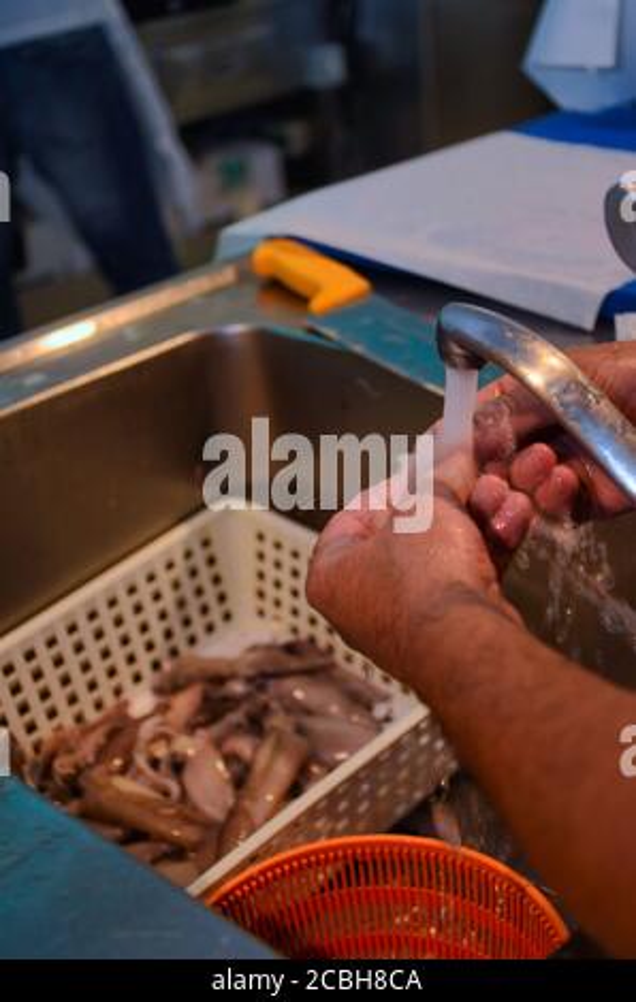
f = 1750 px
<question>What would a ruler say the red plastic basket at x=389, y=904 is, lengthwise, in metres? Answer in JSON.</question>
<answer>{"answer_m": 0.25}</answer>
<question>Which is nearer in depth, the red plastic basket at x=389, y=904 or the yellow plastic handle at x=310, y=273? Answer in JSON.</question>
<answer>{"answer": "red plastic basket"}</answer>
